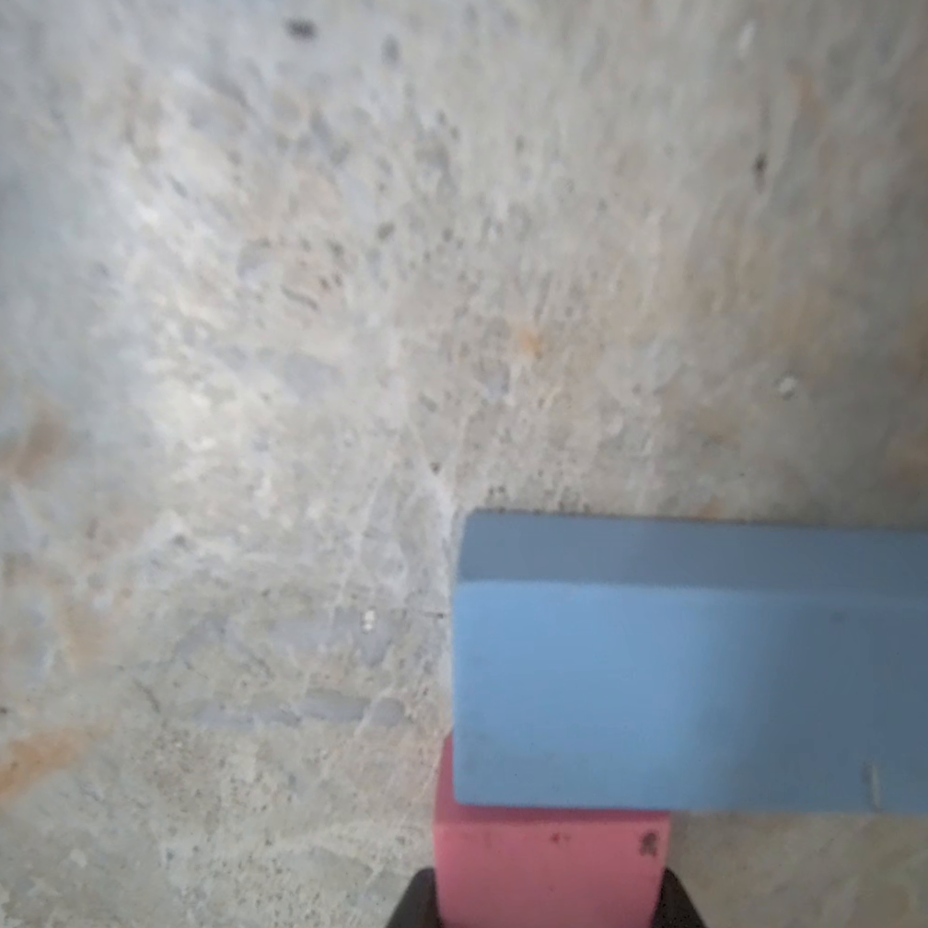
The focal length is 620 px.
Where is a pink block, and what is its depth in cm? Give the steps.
Pixel: (548, 880)
Opposite edges: (438, 897), (649, 926)
Size in the image = √((649 - 438)² + (926 - 897)²) = 213 px
Actual size ≈ 2.7 cm
Depth = focal length × actual size / size in the image = 620 × 2.7 / 213 = 7.9 cm
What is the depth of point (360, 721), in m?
0.086
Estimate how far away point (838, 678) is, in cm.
6.3
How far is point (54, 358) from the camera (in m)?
0.063
